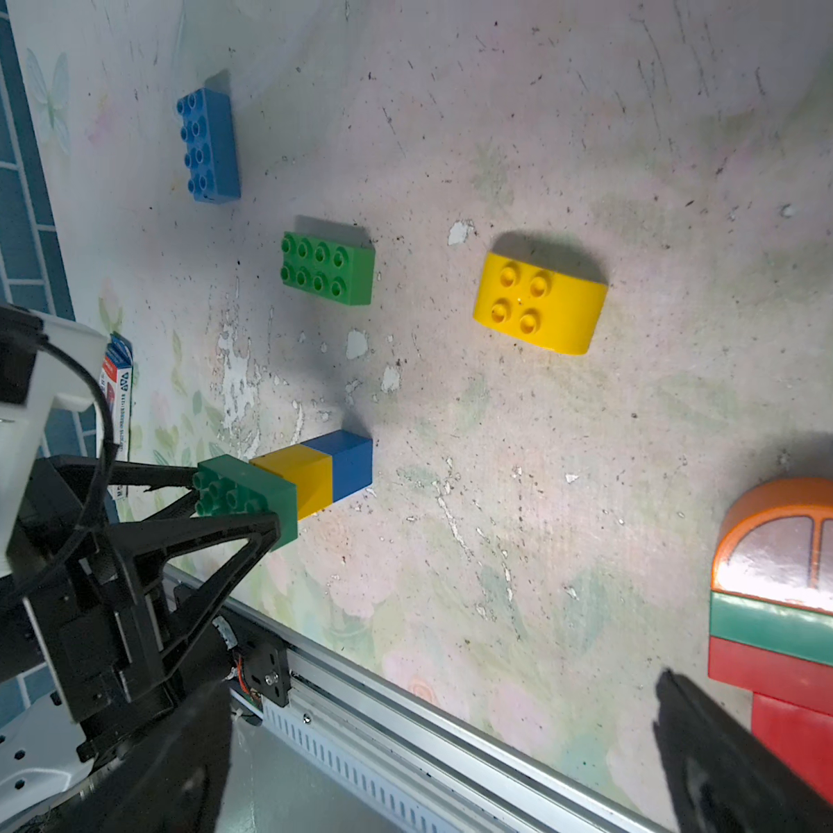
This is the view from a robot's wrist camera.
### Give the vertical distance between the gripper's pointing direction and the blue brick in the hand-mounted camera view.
Up 11cm.

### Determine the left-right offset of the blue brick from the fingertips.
Left 16cm.

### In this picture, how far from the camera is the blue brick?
33cm.

